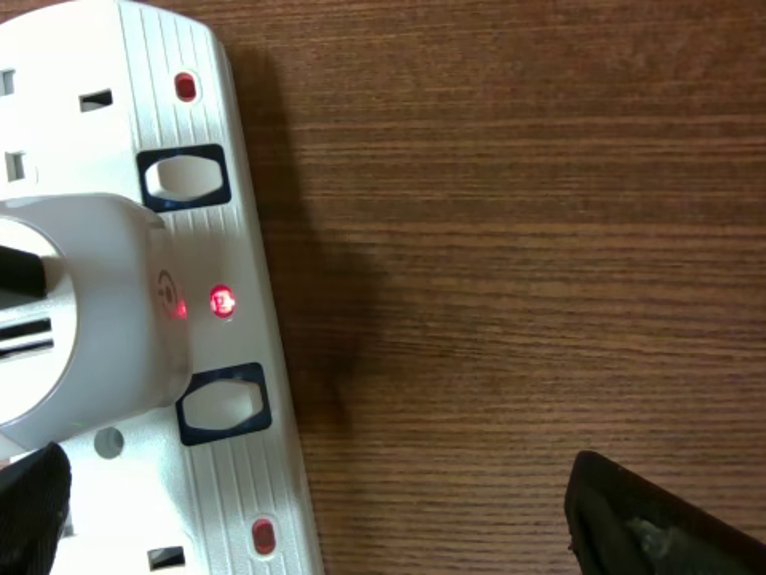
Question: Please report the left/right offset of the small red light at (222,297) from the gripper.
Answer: Approximately 2.2 cm to the left.

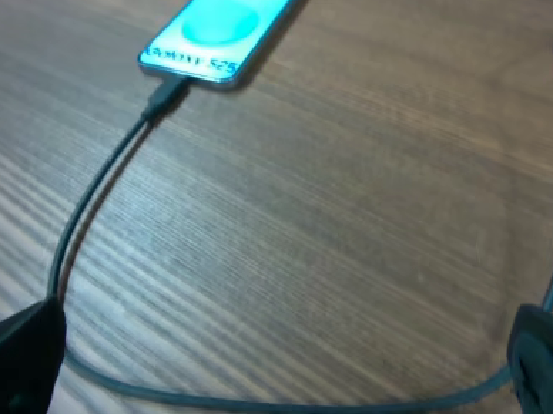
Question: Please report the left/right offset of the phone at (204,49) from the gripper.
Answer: Approximately 5.2 cm to the left.

